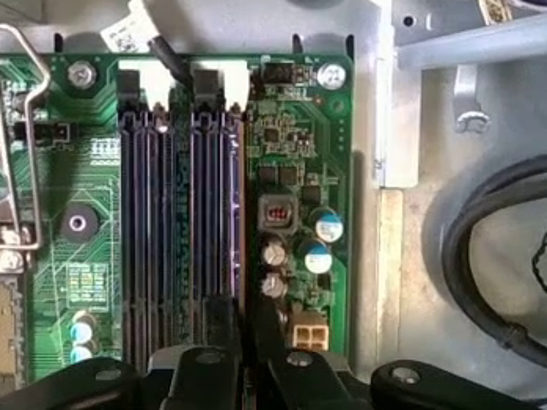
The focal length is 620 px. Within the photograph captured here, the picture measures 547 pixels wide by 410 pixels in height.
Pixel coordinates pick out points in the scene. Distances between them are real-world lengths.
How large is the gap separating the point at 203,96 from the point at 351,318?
88mm

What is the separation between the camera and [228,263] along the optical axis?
0.17 meters

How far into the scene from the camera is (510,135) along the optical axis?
8.06 inches

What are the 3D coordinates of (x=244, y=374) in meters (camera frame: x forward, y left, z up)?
(0.134, 0.006, -0.035)

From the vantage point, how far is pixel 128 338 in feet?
0.59

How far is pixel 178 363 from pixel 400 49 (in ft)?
0.36

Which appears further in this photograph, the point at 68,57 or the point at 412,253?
the point at 412,253

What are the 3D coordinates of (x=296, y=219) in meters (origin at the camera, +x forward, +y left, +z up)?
(0.180, -0.006, -0.004)

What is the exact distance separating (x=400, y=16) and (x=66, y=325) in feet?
0.45

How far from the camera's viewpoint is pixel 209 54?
17.7cm

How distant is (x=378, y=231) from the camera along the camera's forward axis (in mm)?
203

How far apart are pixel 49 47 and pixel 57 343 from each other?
0.293 feet

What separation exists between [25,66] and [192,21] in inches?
2.00

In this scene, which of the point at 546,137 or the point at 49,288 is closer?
the point at 49,288

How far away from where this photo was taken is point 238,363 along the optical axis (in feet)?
0.41

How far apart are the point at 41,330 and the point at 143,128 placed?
0.229ft

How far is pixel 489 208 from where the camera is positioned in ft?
0.66

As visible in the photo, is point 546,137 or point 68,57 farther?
point 546,137

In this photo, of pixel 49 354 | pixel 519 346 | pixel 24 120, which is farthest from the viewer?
pixel 519 346

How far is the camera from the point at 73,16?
0.18 metres

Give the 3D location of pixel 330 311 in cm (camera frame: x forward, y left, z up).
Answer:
(19.4, -1.7, -3.2)

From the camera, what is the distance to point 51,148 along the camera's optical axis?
0.564ft

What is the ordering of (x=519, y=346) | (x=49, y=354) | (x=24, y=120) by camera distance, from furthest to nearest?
(x=519, y=346) → (x=49, y=354) → (x=24, y=120)
